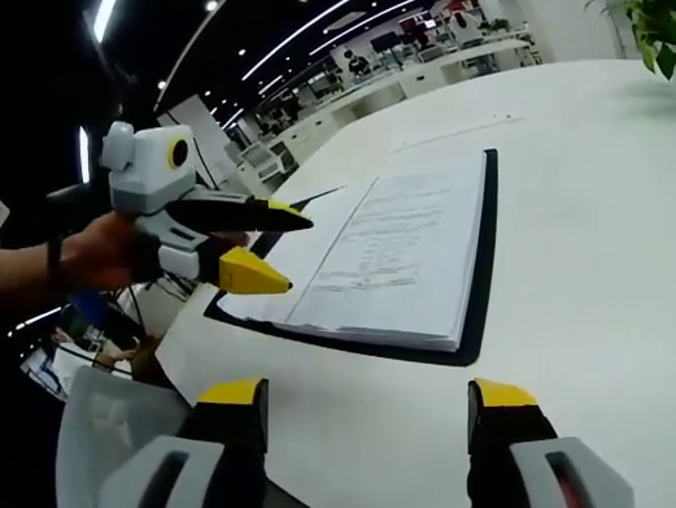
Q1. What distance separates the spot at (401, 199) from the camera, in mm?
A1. Looks like 346mm.

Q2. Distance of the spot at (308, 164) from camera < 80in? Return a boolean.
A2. True

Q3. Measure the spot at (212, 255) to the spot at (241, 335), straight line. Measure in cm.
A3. Roughly 21.1cm in a straight line.

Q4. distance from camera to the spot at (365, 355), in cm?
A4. The spot at (365, 355) sits about 21.1cm away.

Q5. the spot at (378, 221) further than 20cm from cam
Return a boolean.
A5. True

